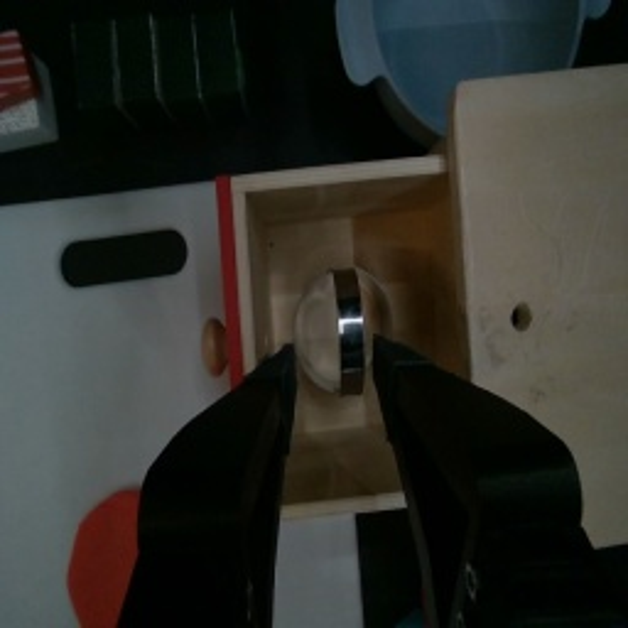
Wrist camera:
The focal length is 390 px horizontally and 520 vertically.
**Question:** Looking at this photo, what's the depth of the spot at (423,84)?
**Answer:** approx. 25.7 cm

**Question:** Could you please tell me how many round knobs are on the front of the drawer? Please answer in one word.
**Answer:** One

**Question:** Guess how far the spot at (594,388) is from the lens.
**Answer:** approx. 16.7 cm

**Question:** What's the range from the camera to the spot at (126,386)?
**Answer:** approx. 25.1 cm

**Question:** Let me know the depth of the blue-grey bowl near (467,52).
**Answer:** approx. 25.9 cm

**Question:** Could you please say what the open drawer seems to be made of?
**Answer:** Light-coloured wood

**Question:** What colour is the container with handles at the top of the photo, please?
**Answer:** The container is a blue-grey colour.

